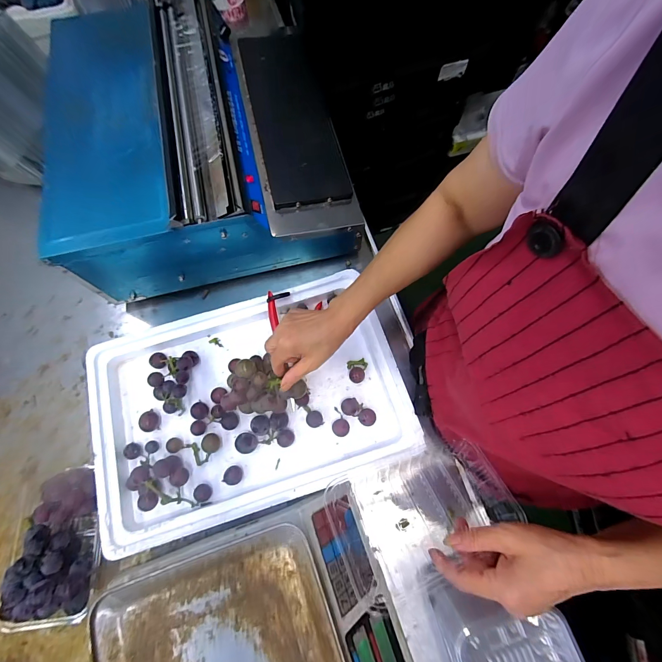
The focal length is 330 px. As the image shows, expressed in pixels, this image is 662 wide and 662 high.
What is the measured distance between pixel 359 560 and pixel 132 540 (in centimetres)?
29.7

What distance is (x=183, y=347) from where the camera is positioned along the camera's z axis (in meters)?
0.55

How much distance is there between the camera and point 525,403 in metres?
0.26

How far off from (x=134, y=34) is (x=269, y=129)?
0.27 m

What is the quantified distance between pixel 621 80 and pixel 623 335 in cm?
13.5

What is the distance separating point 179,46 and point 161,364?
525 mm

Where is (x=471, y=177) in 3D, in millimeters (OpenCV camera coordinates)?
(146, -161, 348)

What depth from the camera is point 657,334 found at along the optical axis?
182 mm

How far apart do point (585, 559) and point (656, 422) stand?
156 millimetres

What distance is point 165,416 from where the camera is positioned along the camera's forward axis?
508mm

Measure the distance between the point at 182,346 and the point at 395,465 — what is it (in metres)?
0.39

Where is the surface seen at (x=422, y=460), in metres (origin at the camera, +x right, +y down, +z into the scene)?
(0.134, 0.190, 0.492)

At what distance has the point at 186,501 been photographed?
0.47 meters

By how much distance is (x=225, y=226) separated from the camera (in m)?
0.45

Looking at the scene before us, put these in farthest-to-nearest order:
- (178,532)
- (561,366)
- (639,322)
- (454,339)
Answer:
1. (178,532)
2. (454,339)
3. (561,366)
4. (639,322)

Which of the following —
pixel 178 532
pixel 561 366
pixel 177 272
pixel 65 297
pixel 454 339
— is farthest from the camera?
pixel 65 297

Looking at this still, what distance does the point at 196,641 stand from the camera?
0.35 metres

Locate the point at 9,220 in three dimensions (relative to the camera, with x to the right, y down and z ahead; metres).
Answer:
(-0.649, -0.223, 0.658)

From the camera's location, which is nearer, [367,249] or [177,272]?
[177,272]

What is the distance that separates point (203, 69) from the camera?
0.52 metres

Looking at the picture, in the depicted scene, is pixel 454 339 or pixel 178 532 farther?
pixel 178 532

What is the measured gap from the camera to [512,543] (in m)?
0.29
